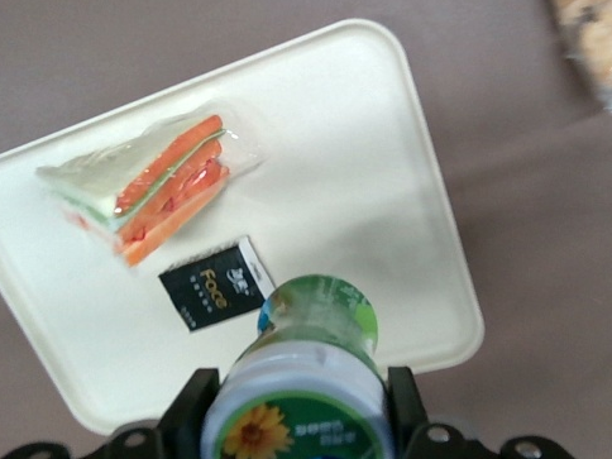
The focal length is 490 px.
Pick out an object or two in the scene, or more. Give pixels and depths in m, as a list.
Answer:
- green gum [300,425]: 0.129 m
- cream tray [344,129]: 0.341 m
- small black packet [215,283]: 0.370 m
- wrapped sandwich [156,185]: 0.302 m

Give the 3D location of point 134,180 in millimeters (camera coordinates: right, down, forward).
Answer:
(-101, -29, 294)

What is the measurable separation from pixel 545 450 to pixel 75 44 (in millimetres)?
385

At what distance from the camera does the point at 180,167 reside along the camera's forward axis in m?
0.32

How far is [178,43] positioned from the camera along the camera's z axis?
0.34 metres

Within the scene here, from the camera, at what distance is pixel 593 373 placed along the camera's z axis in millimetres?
370

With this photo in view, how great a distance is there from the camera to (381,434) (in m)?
0.13

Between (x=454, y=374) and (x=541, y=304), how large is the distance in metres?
0.09

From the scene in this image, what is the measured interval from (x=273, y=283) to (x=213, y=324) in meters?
0.06

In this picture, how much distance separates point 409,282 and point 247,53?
8.06 inches

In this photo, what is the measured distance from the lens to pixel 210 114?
1.163 ft

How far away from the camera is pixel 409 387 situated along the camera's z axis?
129 millimetres

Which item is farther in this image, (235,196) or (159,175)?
(235,196)

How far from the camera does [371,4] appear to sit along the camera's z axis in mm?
312

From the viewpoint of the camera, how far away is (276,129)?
350 mm

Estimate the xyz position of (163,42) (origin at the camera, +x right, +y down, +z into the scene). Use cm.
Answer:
(-10.0, -13.2, 34.7)

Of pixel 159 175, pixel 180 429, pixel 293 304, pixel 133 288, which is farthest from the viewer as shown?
pixel 133 288

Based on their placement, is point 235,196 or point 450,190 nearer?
point 450,190
